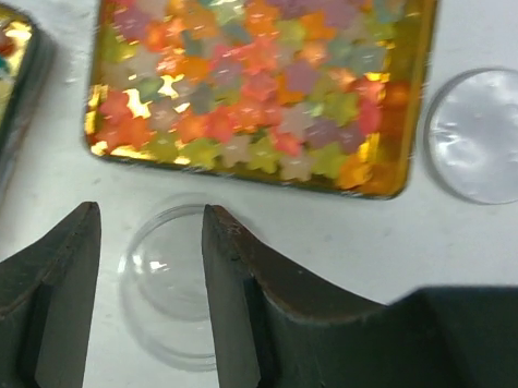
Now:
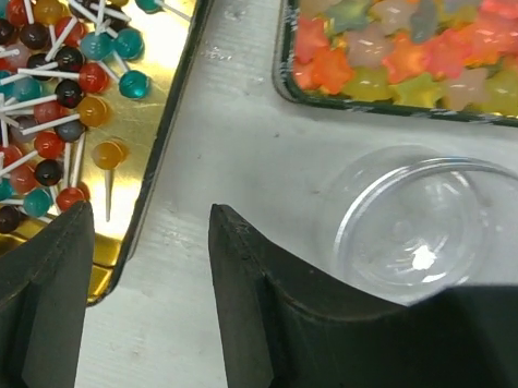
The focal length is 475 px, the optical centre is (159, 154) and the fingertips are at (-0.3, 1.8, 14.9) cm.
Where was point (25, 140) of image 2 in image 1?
out of view
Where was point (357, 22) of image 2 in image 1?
[154, 96]
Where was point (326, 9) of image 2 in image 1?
[130, 85]
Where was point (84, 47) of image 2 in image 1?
out of view
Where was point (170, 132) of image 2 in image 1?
[8, 176]
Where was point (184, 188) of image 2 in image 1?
[22, 222]
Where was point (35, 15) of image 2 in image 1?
out of view
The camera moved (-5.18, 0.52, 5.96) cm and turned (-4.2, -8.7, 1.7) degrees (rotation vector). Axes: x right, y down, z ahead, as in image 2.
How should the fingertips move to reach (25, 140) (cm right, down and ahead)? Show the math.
Match in image 1: out of view, so can't triangulate
Estimated depth: about 24.3 cm
Right of the camera = (x - centre x) * depth / focal length = (25 - 159) * 24.3 / 475 = -6.9 cm
Down from the camera = (y - centre y) * depth / focal length = (140 - 154) * 24.3 / 475 = -0.7 cm
Offset = (right, down, depth) - fingertips = (-6.9, -0.7, 24.3) - (-0.3, 1.8, 14.9) = (-6.6, -2.5, 9.4) cm
Would closing now pinch that exact spot? no
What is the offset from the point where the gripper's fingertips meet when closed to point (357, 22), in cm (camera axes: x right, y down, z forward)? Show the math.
Match in image 1: (154, 96)
Lens distortion: small
Corrected for the turn = (154, 96) rotated by (4.2, 8.7, -1.7) degrees = (225, 59)
Disparity in x = 225 - 357 = -132 px
Pixels from centre = 225 - 159 = 66 px
Depth = (focal length * move right - pixels from centre * move ahead) / disparity = (475 * (-5.18) - 66 * 5.96) / (-132) = (-2460.5 - 393.36) / (-132) = -2853.86 / (-132) = 21.6 cm
Right of the camera = (x - centre x) * depth / focal length = (357 - 159) * 21.6 / 475 = 9.0 cm
Down from the camera = (y - centre y) * depth / focal length = (22 - 154) * 21.6 / 475 = -6.0 cm
Offset = (right, down, depth) - fingertips = (9.0, -6.0, 21.6) - (-0.3, 1.8, 14.9) = (9.3, -7.8, 6.7) cm
Would closing now pinch that exact spot? no
